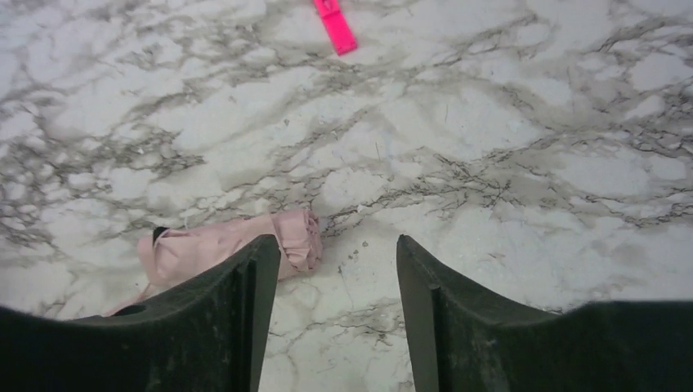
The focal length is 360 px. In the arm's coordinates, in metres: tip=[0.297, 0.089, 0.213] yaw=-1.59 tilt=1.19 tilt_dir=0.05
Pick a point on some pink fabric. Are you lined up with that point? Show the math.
Pink fabric: at (189, 251)
Going straight down, the gripper lands at: (379, 281)
Gap right in the image ≈ -0.160 m
Gap up in the image ≈ 0.023 m
Image right, in the arm's axes = (cos(yaw), sin(yaw)) = (cos(-1.59), sin(-1.59)) = (-0.019, -1.000)
Image up, in the arm's axes = (-sin(yaw), cos(yaw)) = (1.000, -0.019)
Move = gap right × image right + gap up × image up = -0.160 × (-0.019, -1.000) + 0.023 × (1.000, -0.019) = (0.026, 0.160) m
New position = tip + move = (0.297, 0.089) + (0.026, 0.160) = (0.323, 0.249) m
Length of the move = √(0.026² + 0.160²) = 0.162 m
Lined up (within 0.02 m)? 0.162 ≥ 0.02, so no
